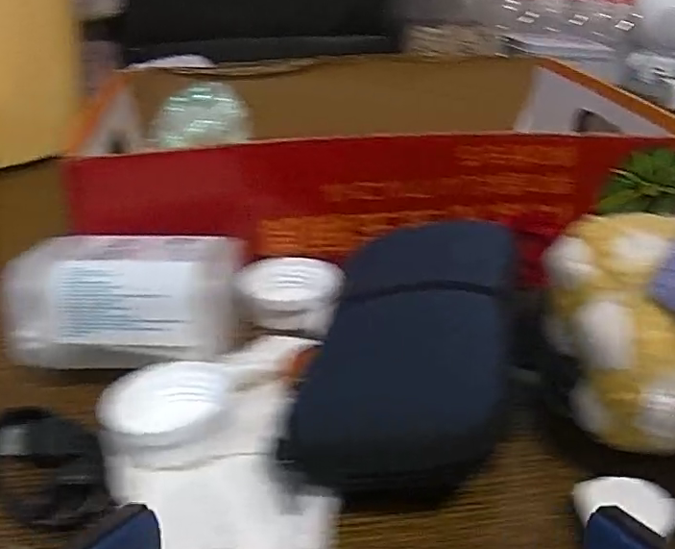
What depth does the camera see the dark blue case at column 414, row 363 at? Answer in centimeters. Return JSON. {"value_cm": 20.5}
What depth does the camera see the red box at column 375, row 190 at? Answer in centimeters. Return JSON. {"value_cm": 32.0}
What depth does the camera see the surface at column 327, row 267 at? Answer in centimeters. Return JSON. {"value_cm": 31.7}
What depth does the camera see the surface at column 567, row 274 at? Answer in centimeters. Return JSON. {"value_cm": 23.7}
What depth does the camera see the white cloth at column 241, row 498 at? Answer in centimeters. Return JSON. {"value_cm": 19.9}
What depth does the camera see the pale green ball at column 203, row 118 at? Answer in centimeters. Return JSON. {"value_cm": 43.5}
